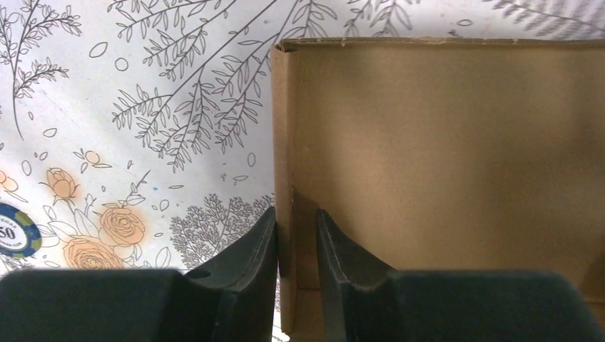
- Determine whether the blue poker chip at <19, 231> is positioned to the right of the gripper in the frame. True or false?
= False.
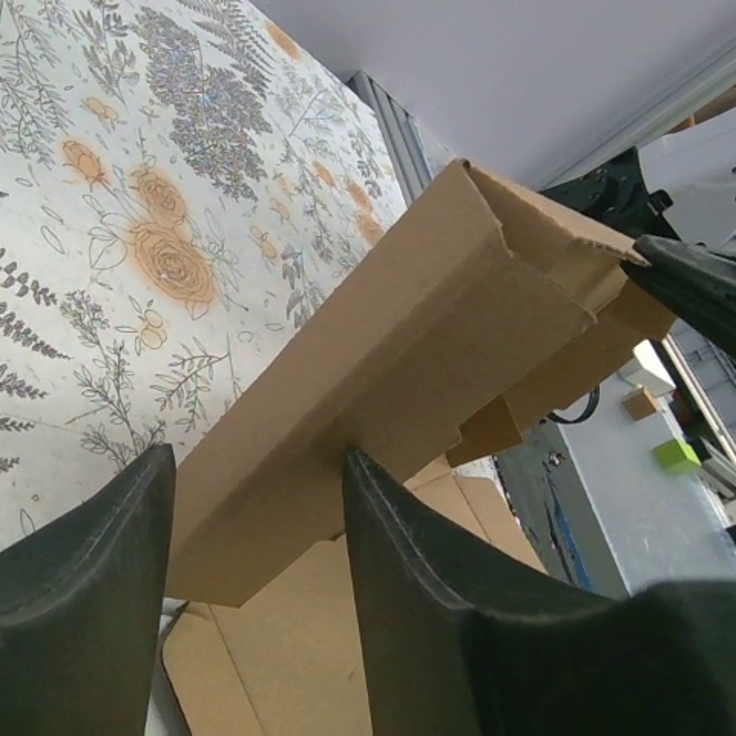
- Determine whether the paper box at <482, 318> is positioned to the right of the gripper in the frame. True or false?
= True.
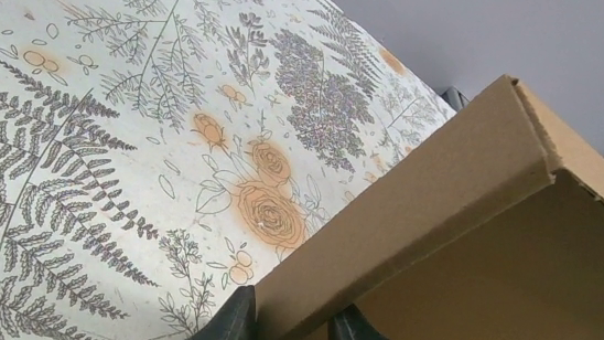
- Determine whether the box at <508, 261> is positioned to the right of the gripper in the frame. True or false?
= True.
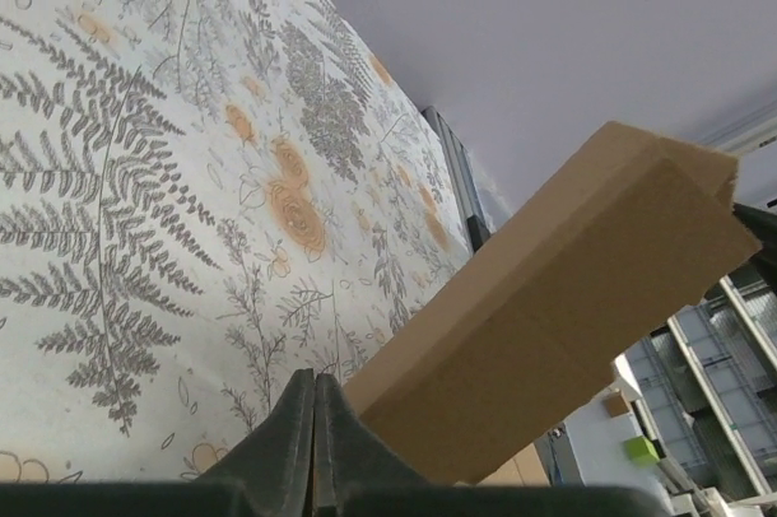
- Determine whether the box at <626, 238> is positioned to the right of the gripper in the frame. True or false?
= True.
